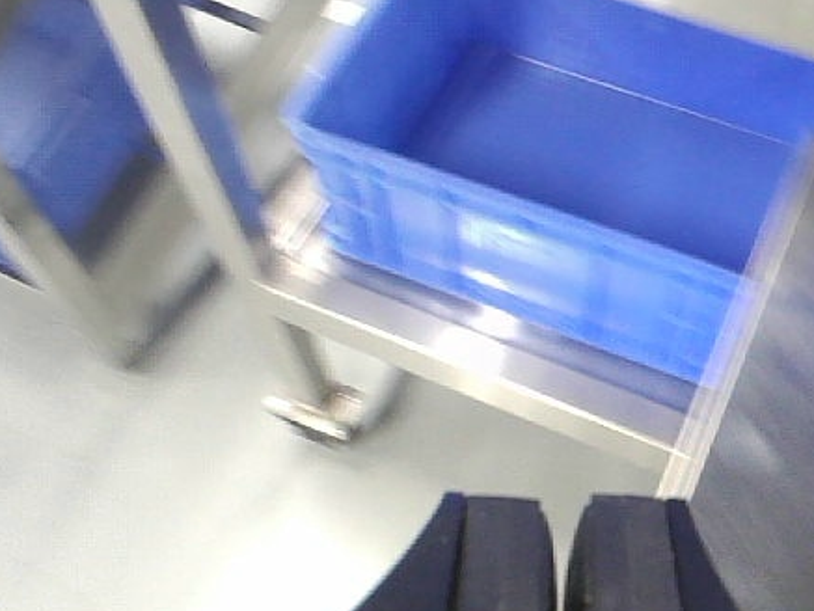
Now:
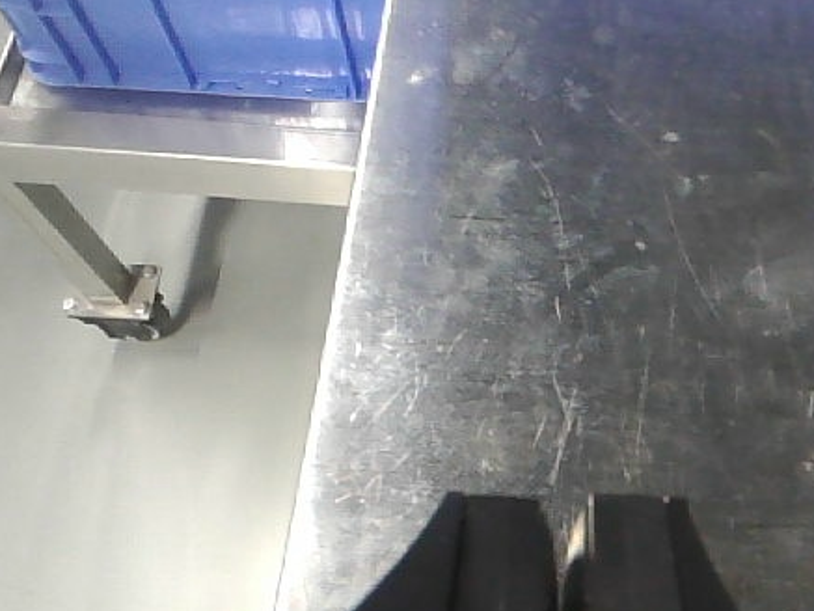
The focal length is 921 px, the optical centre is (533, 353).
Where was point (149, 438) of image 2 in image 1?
[298, 538]
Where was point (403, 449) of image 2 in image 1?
out of view
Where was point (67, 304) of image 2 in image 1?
[268, 400]
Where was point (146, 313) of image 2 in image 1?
[336, 431]
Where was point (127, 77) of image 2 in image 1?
[407, 269]
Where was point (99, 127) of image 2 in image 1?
[366, 304]
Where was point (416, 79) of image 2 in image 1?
hidden
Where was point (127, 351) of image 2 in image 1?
[307, 449]
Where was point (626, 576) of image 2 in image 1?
on the gripper
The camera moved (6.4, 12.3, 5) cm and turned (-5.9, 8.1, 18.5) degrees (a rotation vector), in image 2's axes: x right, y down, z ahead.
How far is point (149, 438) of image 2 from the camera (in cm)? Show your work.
In image 1: (298, 538)
Lens distortion: small
Corrected for the turn = (298, 538) rotated by (5.9, -8.1, -18.5) degrees = (220, 535)
Disparity in y = 535 - 438 = 97 px
Pixels from centre = 535 - 353 = 182 px
Depth = (focal length * move down - pixels from centre * move ahead) / disparity = (921 * 12.3 - 182 * 5) / 97 = (11328.3 - 910) / 97 = 10418.3 / 97 = 107.4 cm
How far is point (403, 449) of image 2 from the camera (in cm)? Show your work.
In image 1: out of view, so can't triangulate
Estimated depth ≈ 23.7 cm
